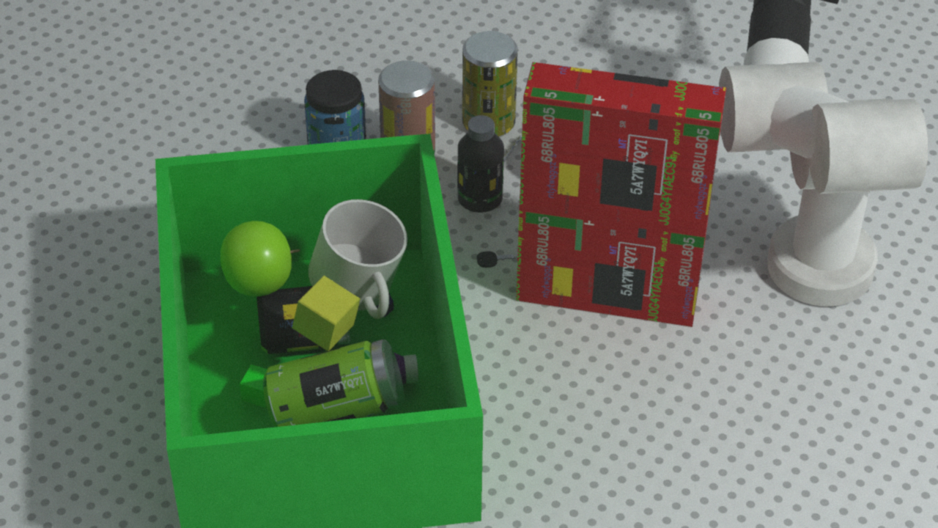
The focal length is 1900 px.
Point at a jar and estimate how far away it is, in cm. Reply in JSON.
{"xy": [334, 108], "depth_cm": 222.2}
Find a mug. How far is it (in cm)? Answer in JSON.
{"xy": [360, 251], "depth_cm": 208.9}
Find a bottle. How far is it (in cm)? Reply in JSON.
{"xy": [480, 166], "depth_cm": 218.2}
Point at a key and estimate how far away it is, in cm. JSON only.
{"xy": [491, 259], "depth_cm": 218.0}
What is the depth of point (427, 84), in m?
2.21
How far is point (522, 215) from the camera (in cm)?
203.8
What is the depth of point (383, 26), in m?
2.47
